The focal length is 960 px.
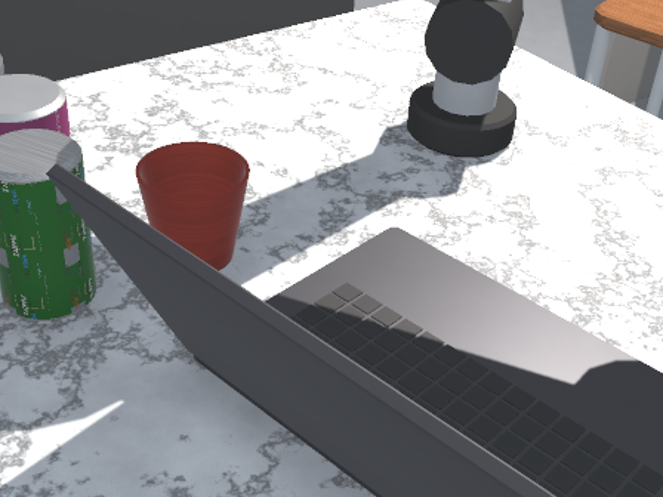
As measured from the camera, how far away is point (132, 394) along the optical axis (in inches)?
24.67

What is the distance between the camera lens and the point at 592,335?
2.238 ft

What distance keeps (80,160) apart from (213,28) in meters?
0.645

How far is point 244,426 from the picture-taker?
60.9 centimetres

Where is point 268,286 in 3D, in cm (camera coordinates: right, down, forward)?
(-4.8, 2.9, 72.6)

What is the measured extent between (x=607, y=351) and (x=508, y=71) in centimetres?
47.8

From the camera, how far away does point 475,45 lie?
84.1 cm

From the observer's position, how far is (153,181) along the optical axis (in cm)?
73.2

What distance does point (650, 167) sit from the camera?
90.7 cm

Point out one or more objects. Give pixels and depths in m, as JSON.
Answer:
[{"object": "can", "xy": [36, 225], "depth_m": 0.628}, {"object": "laptop", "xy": [475, 380], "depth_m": 0.637}]

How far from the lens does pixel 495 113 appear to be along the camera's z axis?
0.904m

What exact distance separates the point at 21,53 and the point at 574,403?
30.19 inches

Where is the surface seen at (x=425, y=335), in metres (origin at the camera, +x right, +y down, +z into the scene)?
(0.066, 0.061, 0.671)

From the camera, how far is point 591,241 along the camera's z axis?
79.9 centimetres
